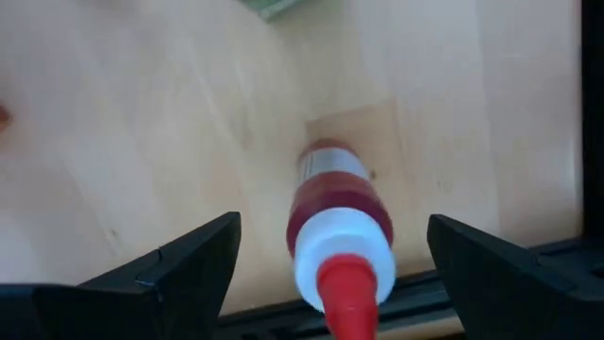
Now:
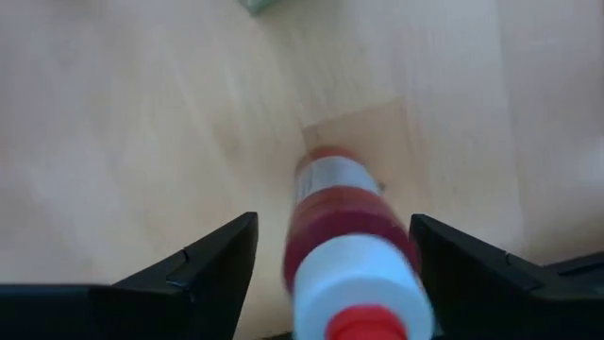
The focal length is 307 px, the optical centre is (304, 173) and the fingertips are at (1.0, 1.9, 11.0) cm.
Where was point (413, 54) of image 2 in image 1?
[405, 60]
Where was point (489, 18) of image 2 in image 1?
[472, 31]
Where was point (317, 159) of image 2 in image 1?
[317, 149]
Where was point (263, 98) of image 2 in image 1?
[271, 95]
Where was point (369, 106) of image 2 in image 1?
[365, 105]
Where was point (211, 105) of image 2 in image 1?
[225, 99]
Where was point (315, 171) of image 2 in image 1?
[315, 160]
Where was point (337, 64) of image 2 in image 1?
[338, 67]
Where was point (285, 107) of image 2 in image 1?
[290, 103]
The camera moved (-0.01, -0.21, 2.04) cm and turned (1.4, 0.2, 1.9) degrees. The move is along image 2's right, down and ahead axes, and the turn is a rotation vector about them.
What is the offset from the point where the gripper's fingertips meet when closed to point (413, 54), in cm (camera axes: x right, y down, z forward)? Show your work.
Same point in image 1: (405, 60)
Lens distortion: small
With the camera's turn undone = (405, 60) rotated by (-1.4, -0.2, -1.9) degrees = (399, 65)
Shift in x = 399 - 413 = -14 px
Pixels from centre = 399 - 304 = 95 px
Depth = (focal length · move right - pixels from centre · move ahead) / shift = (307 · (-0.01) - 95 · 2.04) / (-14) = (-3.07 - 193.8) / (-14) = -196.87 / (-14) = 14.1 cm
Right of the camera = (x - centre x) · depth / focal length = (413 - 304) · 14.1 / 307 = 5.0 cm
Down from the camera = (y - centre y) · depth / focal length = (54 - 173) · 14.1 / 307 = -5.5 cm
From the fingertips = (right, down, depth) - fingertips = (5.0, -5.5, 14.1) - (1.0, 1.9, 11.0) = (4.0, -7.4, 3.1) cm
Is that point where the fingertips would close? no
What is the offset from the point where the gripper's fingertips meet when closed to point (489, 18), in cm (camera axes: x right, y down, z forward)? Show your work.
Same point in image 1: (472, 31)
Lens distortion: small
With the camera's turn undone = (472, 31) rotated by (-1.4, -0.2, -1.9) degrees = (464, 35)
Shift in x = 464 - 489 = -25 px
Pixels from centre = 464 - 304 = 160 px
Depth = (focal length · move right - pixels from centre · move ahead) / shift = (307 · (-0.01) - 160 · 2.04) / (-25) = (-3.07 - 326.4) / (-25) = -329.47 / (-25) = 13.2 cm
Right of the camera ≈ 8.1 cm
Down from the camera ≈ -6.8 cm
From the fingertips = (right, down, depth) - fingertips = (8.1, -6.8, 13.2) - (1.0, 1.9, 11.0) = (7.1, -8.7, 2.2) cm
Is that point where the fingertips would close? no
